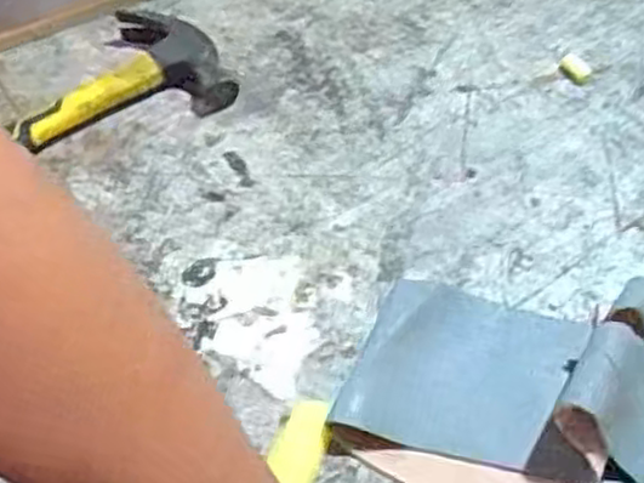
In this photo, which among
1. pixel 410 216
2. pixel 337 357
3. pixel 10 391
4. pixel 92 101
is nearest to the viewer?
pixel 10 391

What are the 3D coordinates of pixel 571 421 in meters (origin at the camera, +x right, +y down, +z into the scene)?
(0.132, 0.095, 0.455)

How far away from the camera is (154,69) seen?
654 millimetres

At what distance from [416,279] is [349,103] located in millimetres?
164

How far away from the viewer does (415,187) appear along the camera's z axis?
588mm

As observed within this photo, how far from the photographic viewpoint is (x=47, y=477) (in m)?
0.30

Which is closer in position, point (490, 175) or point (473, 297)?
point (473, 297)

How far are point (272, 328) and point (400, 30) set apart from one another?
0.27 m

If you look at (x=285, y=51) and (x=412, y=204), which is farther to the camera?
(x=285, y=51)

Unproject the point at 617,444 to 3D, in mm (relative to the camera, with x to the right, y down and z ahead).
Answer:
(158, 109, 458)

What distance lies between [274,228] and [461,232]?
124 mm

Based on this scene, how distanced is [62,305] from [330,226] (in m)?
0.33

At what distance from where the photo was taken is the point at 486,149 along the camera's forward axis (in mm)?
595

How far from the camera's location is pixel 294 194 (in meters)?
0.59

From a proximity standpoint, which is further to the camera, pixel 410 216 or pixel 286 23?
pixel 286 23

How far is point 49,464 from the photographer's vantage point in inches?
11.72

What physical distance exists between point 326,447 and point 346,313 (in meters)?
0.09

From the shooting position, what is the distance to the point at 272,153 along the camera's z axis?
615mm

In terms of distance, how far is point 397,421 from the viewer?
487 millimetres

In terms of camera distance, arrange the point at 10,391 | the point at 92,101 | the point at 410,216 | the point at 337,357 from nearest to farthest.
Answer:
1. the point at 10,391
2. the point at 337,357
3. the point at 410,216
4. the point at 92,101

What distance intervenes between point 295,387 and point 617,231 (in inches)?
8.96

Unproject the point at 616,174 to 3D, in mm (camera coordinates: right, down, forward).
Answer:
(197, -45, 572)

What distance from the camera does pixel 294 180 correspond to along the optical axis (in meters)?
0.60
